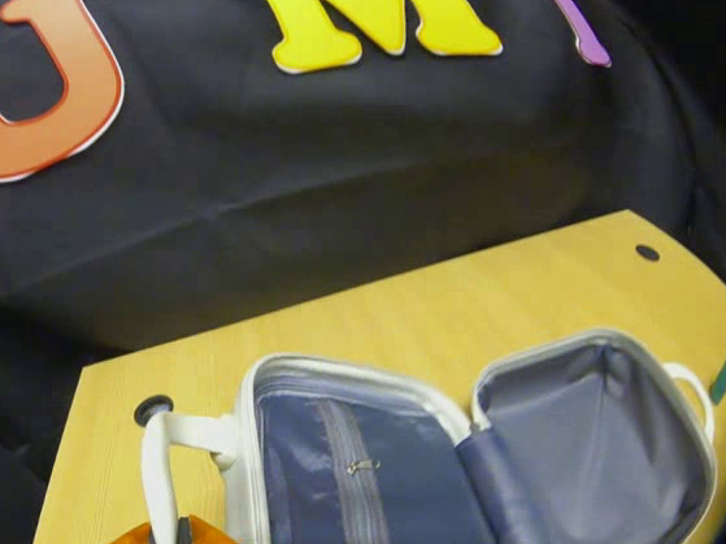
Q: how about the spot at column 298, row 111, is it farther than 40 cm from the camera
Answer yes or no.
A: Yes
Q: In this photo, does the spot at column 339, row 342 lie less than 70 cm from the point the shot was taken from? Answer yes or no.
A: Yes
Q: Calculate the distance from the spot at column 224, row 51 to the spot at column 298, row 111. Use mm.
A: ~126 mm
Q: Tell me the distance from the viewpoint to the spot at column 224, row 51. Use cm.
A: ~44.0 cm
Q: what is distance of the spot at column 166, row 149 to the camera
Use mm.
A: ~459 mm
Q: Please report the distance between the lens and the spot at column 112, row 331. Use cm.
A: ~51.4 cm
